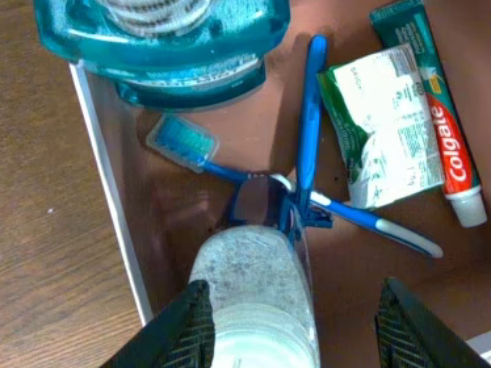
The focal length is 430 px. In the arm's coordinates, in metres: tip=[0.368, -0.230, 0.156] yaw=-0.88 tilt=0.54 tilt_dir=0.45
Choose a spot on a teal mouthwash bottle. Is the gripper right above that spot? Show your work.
Teal mouthwash bottle: pixel (162, 3)
Spot straight below the gripper: (259, 224)
Offset right in the picture: about -0.030 m
Offset up in the picture: about 0.065 m
Picture right, in the arm's axes = (cos(yaw), sin(yaw)) = (cos(-0.88), sin(-0.88)) = (0.637, -0.771)
Picture up, in the arm's axes = (-sin(yaw), cos(yaw)) = (0.771, 0.637)
Move = offset right * picture right + offset up * picture up = -0.030 * (0.637, -0.771) + 0.065 * (0.771, 0.637) = (0.031, 0.065) m
New position = tip + move = (0.368, -0.230) + (0.031, 0.065) = (0.399, -0.165) m
Length of the move = sqrt(0.031^2 + 0.065^2) = 0.072 m
Lined up (within 0.02 m)? 0.072 >= 0.02, so no
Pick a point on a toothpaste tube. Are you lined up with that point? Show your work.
Toothpaste tube: pixel (398, 19)
Spot straight below the gripper: (259, 224)
Offset right in the picture: about 0.084 m
Offset up in the picture: about 0.127 m
Picture right, in the arm's axes = (cos(yaw), sin(yaw)) = (cos(-0.88), sin(-0.88)) = (0.637, -0.771)
Picture up, in the arm's axes = (-sin(yaw), cos(yaw)) = (0.771, 0.637)
Move = offset right * picture right + offset up * picture up = 0.084 * (0.637, -0.771) + 0.127 * (0.771, 0.637) = (0.151, 0.016) m
New position = tip + move = (0.368, -0.230) + (0.151, 0.016) = (0.519, -0.214) m
Length of the move = sqrt(0.151^2 + 0.016^2) = 0.152 m
Lined up (within 0.02 m)? 0.152 >= 0.02, so no
